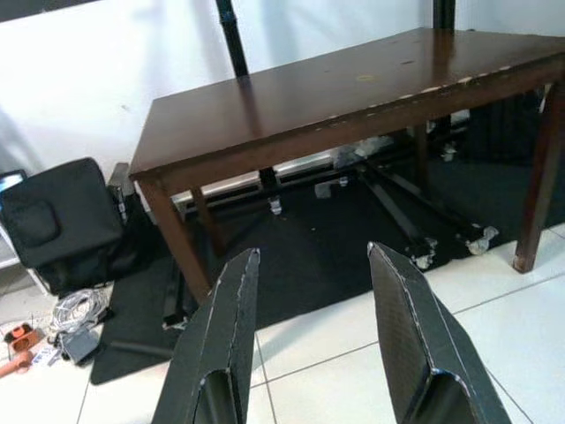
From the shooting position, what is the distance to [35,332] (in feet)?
4.170

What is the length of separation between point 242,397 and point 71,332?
1465 millimetres

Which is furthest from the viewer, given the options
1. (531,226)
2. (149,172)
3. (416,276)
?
(531,226)

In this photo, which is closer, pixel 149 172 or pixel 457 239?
pixel 149 172

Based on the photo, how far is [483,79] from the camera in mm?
650

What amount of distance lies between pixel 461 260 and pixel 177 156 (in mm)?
946

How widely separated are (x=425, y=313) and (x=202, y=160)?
1.962ft

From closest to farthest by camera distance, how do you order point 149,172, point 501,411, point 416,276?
point 501,411 → point 416,276 → point 149,172

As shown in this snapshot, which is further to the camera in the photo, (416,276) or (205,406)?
(416,276)

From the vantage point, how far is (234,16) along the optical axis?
3.637 ft

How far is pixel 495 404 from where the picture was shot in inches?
2.42

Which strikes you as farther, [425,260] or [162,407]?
[425,260]

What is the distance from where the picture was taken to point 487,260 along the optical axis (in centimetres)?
112.8

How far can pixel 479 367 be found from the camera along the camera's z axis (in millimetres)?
68

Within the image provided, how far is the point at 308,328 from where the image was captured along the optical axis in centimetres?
108.1

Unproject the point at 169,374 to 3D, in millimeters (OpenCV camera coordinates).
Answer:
(-23, 33, 71)

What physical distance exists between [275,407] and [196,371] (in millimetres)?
944

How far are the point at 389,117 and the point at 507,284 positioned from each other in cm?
69.9

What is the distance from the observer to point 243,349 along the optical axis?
0.079 m

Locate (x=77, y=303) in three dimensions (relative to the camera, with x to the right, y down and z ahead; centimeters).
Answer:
(-80.2, 36.4, 138.7)

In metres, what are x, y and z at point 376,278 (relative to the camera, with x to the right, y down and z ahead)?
(0.027, 0.020, 0.104)

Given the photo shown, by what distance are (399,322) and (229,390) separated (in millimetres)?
42

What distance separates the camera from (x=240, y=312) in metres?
0.080
